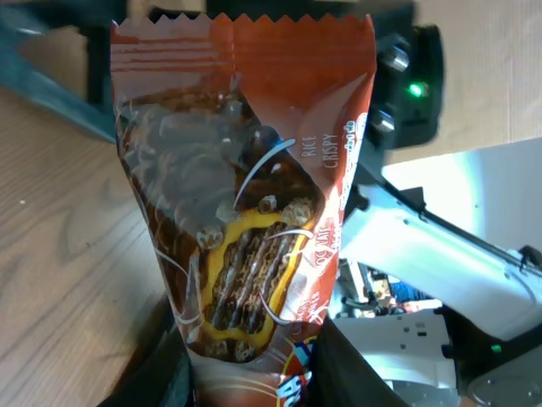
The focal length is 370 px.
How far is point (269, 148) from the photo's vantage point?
0.068 metres

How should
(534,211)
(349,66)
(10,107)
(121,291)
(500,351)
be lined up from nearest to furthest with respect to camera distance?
(349,66)
(500,351)
(10,107)
(121,291)
(534,211)

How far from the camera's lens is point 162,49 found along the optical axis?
6.7cm

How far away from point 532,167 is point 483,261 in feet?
12.854

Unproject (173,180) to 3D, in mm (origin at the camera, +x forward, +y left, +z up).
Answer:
(69, 19, 4)

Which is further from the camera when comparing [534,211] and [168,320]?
[534,211]

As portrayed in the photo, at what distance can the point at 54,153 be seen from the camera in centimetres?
39.6

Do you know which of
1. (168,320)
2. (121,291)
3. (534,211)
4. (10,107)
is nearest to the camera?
(10,107)

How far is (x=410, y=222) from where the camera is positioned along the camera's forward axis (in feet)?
0.894

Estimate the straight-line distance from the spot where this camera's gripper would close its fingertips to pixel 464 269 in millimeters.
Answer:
242

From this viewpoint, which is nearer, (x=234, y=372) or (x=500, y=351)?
(x=234, y=372)

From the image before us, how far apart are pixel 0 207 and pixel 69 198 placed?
0.272 ft

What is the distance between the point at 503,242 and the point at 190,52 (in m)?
4.413

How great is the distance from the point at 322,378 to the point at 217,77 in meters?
0.062

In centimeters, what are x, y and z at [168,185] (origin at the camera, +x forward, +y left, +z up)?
(6.9, 1.9, 0.3)

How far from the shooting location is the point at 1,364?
304mm

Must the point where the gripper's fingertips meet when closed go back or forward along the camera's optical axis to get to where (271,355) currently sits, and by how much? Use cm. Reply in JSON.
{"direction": "back", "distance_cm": 2.5}

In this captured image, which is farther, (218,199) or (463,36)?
(463,36)

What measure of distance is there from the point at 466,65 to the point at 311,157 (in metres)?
0.784

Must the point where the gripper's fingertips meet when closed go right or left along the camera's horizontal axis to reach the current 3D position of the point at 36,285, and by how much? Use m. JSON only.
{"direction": "left", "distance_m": 0.226}

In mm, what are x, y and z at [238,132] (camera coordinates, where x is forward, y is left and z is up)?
(68, 6, 13)

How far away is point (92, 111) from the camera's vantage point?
149 mm

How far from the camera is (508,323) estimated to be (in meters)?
0.296

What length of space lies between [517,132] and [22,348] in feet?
2.985

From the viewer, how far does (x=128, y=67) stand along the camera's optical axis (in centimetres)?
6.8

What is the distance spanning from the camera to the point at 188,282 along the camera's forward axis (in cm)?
6.9

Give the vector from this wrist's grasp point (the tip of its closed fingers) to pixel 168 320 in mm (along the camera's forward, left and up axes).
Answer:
(453, 149, -144)
